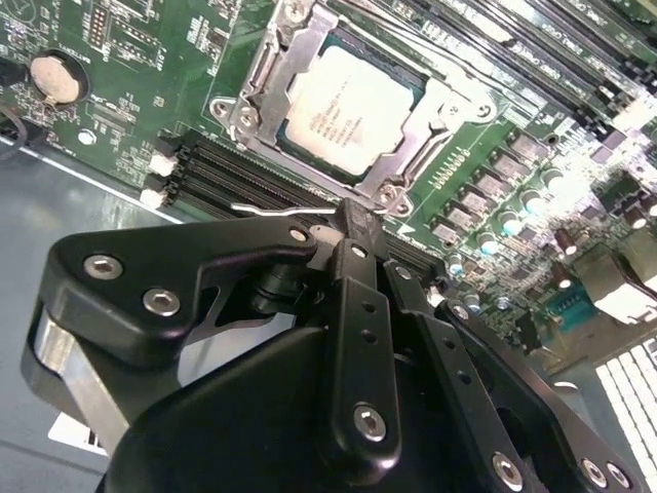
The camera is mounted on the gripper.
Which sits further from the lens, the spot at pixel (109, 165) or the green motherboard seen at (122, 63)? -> the spot at pixel (109, 165)
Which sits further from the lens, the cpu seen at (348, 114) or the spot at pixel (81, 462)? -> the cpu seen at (348, 114)
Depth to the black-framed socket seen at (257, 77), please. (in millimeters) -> about 160 mm
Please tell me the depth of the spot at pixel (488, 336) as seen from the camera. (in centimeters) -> about 11.4 cm
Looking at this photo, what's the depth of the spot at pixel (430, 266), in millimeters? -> about 212 mm
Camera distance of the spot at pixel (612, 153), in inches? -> about 6.6 in
